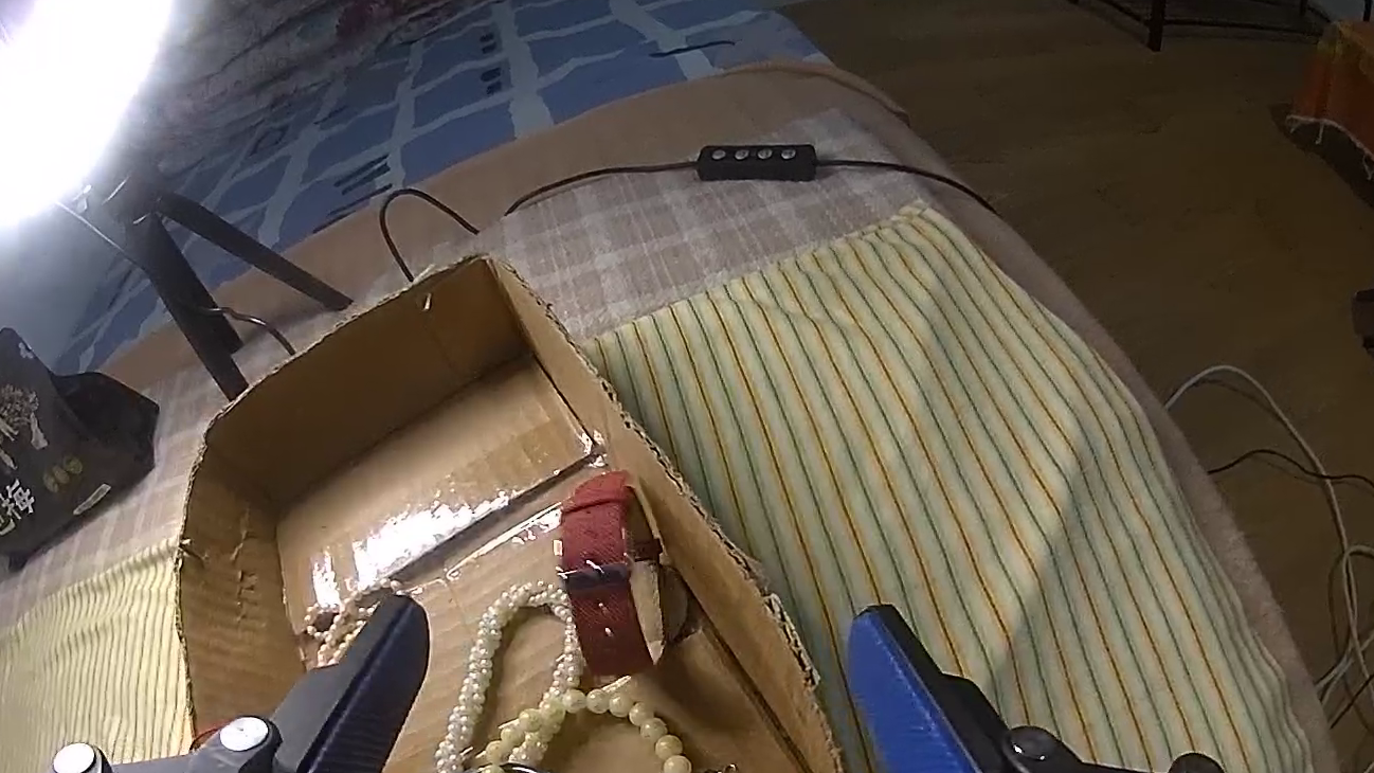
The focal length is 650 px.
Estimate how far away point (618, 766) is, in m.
0.186
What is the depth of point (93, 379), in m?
0.338
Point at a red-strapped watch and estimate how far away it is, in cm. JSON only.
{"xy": [606, 540], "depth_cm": 17.3}
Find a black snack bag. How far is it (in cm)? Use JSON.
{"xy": [88, 449], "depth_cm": 33.1}
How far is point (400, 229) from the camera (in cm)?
44.1
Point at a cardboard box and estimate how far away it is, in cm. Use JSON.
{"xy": [417, 453], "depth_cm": 28.9}
